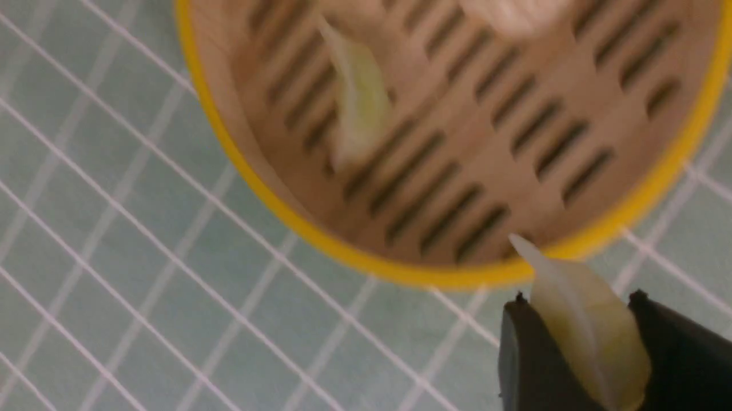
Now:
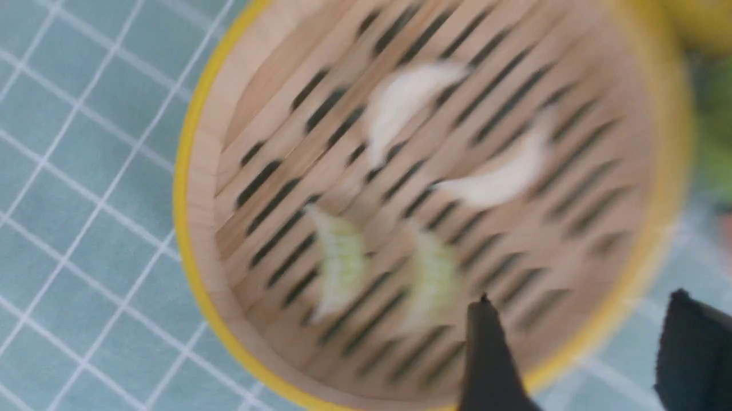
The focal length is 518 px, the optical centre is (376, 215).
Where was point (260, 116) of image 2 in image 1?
out of view
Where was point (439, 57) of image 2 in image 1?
out of view
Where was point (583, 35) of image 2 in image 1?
out of view
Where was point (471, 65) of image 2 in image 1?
out of view
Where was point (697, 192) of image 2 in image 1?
out of view
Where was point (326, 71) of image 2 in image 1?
out of view
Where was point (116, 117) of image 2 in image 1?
out of view
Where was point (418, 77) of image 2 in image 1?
out of view
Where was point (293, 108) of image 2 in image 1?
out of view
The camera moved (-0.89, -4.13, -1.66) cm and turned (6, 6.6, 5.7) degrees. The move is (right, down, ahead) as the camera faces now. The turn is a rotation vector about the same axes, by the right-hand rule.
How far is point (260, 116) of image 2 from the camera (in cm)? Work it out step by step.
Match in image 1: out of view, so can't triangulate
Depth ≈ 26.4 cm
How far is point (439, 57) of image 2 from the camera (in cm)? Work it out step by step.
Match in image 1: out of view, so can't triangulate
Depth ≈ 25.7 cm
